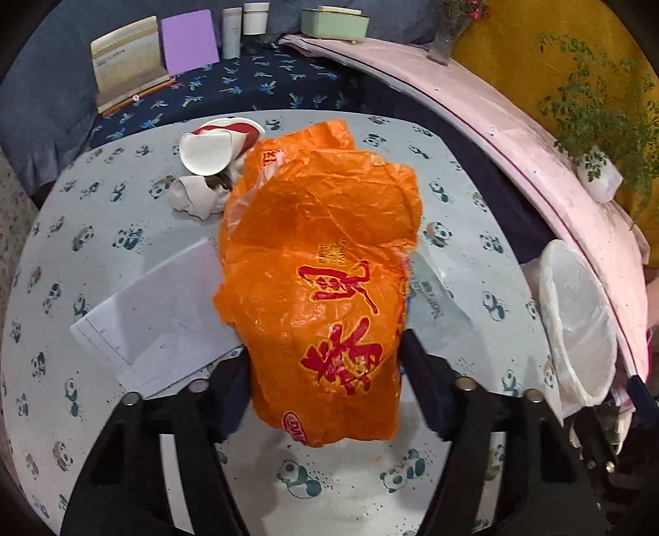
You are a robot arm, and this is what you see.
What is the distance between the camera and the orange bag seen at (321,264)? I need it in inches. Depth: 4.3 inches.
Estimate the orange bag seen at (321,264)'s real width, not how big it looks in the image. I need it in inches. Close to 3.3 inches.
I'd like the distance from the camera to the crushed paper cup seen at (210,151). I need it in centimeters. That's 17.5 centimeters.
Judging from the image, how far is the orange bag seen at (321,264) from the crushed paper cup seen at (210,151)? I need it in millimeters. Estimated: 148 millimeters.
